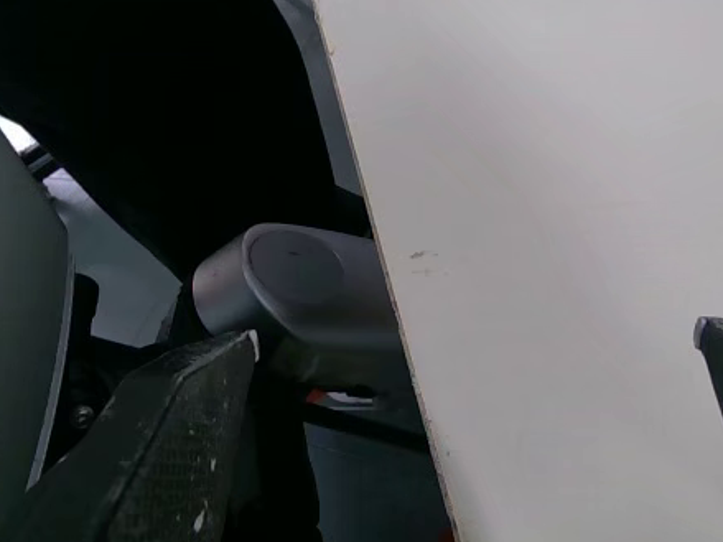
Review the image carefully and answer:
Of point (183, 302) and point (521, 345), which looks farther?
point (183, 302)

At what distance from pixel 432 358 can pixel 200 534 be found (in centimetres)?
8.9

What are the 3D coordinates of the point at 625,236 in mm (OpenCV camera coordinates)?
(64, -8, 153)

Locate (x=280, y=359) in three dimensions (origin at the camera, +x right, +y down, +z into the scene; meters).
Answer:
(-0.047, 0.053, 0.391)

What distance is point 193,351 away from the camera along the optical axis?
91mm

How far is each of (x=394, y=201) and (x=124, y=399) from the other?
5.06 inches

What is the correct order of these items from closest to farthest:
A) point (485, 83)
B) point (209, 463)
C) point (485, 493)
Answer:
1. point (209, 463)
2. point (485, 493)
3. point (485, 83)

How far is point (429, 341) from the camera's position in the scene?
16.2cm

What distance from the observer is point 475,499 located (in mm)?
135

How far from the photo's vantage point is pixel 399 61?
0.749 feet

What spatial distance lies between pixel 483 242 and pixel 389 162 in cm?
4.8

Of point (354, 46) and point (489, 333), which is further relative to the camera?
point (354, 46)

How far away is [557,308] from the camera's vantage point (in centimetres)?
15.1

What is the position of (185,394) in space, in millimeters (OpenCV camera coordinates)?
(-20, 14, 78)

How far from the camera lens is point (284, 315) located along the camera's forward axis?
374 millimetres

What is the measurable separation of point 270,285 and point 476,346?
23.6 centimetres

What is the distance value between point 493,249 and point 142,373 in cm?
10.9

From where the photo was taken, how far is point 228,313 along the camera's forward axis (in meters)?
0.381

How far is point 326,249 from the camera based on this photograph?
0.425 m

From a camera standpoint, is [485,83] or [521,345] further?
[485,83]

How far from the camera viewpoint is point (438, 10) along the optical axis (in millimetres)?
234

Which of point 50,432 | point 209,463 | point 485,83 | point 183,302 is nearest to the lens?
point 209,463

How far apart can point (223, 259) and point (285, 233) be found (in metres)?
0.043
